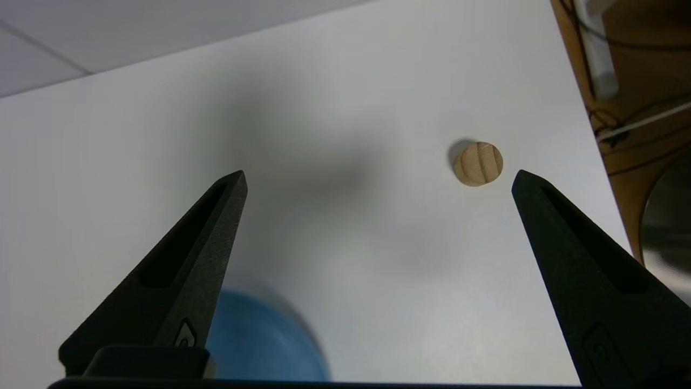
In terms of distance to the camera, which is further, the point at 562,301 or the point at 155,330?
the point at 562,301

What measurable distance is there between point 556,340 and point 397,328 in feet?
0.40

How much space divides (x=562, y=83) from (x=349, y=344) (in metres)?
0.28

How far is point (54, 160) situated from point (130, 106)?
0.267 feet

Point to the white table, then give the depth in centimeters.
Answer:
(108, 179), 29.9 centimeters

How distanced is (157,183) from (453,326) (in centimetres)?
26.9

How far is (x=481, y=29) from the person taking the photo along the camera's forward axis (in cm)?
29.8

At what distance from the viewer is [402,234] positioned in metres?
0.28

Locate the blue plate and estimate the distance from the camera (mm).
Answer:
(259,345), 269 mm

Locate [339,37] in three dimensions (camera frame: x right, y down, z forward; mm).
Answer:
(-7, -138, 303)

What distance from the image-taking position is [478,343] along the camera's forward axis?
0.883 feet

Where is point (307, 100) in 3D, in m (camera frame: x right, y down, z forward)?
(-0.035, -0.082, 0.298)

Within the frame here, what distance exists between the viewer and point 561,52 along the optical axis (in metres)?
0.29

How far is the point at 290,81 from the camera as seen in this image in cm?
30.1

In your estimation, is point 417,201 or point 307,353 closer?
point 307,353

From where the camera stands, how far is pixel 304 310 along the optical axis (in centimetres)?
27.8

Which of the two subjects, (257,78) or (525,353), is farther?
(257,78)

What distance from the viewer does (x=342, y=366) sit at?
0.27 meters

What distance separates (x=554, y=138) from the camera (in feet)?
0.93
